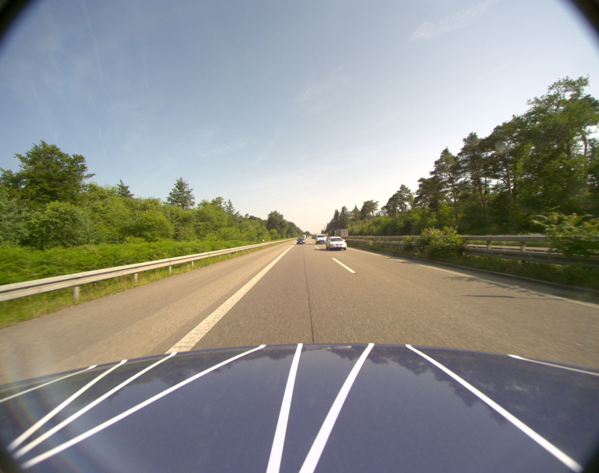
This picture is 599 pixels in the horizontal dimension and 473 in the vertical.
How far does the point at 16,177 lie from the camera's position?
28922 millimetres

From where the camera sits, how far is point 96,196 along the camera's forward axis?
45.1 meters

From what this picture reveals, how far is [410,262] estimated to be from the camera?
12.0 m

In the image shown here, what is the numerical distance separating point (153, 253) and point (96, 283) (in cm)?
403

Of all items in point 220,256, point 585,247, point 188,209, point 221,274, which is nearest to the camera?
point 585,247

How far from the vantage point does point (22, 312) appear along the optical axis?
4830 millimetres

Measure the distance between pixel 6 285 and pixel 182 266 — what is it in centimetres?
650

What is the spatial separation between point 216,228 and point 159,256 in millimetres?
38631

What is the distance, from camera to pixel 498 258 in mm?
7999

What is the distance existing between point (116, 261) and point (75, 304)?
9.04 feet

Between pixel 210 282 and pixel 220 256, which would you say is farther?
pixel 220 256

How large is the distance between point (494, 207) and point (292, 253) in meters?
52.7

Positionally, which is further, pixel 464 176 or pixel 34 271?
pixel 464 176

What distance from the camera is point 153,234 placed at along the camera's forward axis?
2791 cm

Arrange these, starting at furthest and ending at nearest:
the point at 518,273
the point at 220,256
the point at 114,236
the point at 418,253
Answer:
the point at 114,236
the point at 220,256
the point at 418,253
the point at 518,273

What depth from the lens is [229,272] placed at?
10.5 metres

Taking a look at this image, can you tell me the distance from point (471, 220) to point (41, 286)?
188 feet

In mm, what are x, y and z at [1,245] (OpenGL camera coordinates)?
(-29353, -614, -20675)

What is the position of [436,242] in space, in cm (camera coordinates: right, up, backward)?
(810, -22, -1258)

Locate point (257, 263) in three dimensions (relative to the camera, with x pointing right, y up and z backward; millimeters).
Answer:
(-2870, -1618, -13936)

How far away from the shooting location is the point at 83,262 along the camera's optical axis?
6.86m

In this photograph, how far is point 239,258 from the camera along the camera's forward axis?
57.7 ft

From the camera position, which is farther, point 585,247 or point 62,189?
point 62,189
